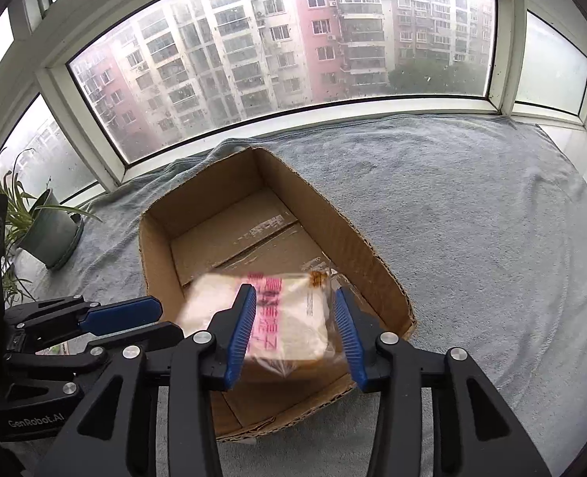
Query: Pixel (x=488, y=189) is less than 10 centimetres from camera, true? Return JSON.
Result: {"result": false}
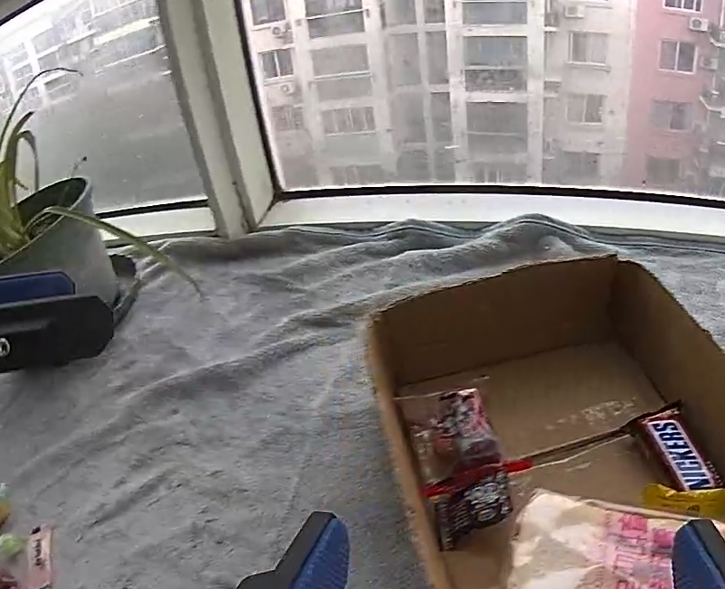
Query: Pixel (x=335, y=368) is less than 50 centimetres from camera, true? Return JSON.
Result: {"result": true}
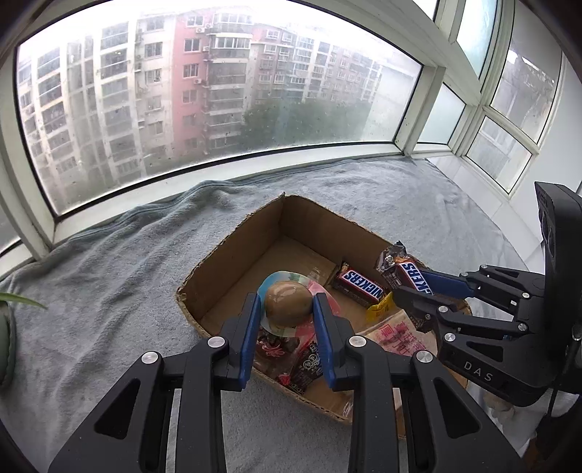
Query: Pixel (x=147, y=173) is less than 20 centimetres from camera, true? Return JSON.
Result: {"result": false}
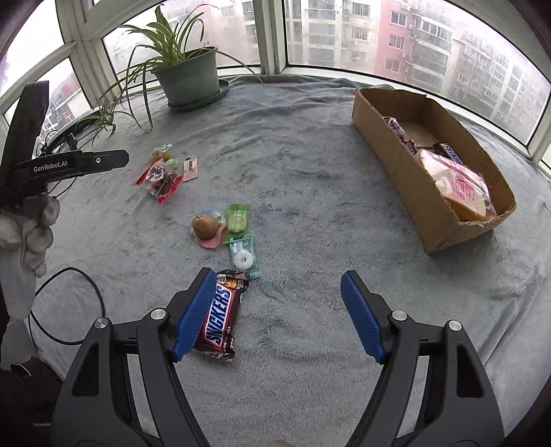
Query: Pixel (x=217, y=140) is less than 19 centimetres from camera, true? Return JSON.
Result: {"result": false}
